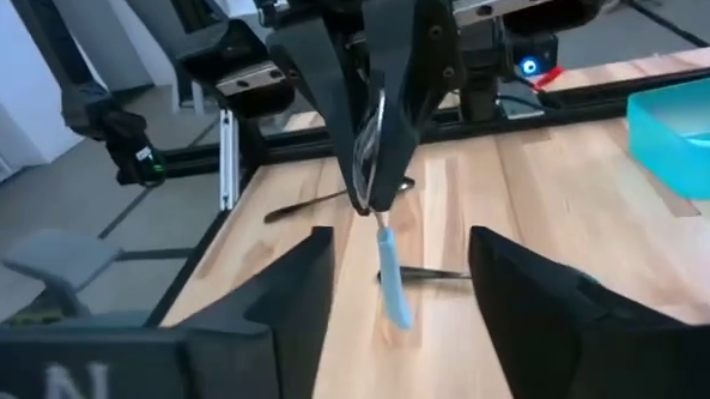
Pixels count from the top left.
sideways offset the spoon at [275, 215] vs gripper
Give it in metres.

Left by 0.142 m.

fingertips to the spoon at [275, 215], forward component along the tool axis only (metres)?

Approx. 0.373 m.

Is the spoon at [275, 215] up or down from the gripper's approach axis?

Down.

